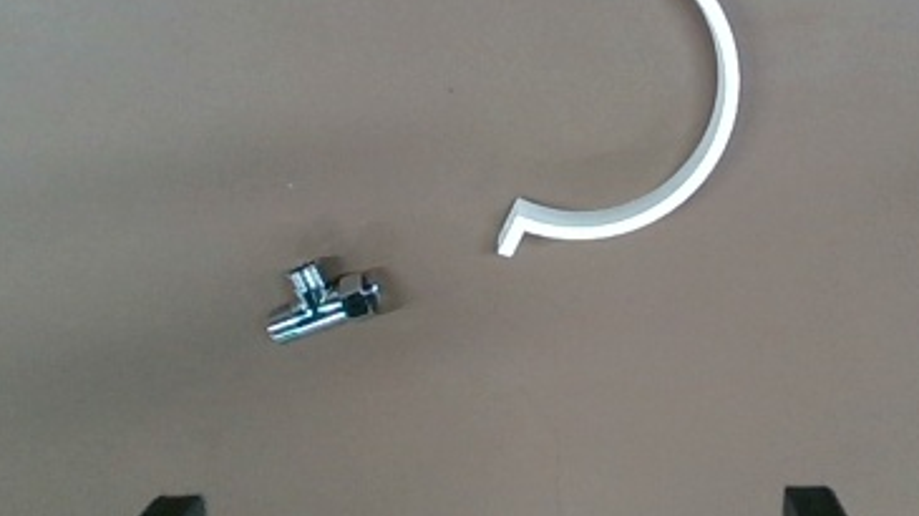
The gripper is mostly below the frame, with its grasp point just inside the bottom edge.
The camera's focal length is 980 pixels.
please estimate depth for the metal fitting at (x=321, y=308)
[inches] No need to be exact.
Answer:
20 in
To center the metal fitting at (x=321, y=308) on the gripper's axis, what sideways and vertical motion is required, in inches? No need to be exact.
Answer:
5 in left, 2 in down
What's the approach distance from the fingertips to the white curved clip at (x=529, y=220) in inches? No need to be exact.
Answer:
14 in
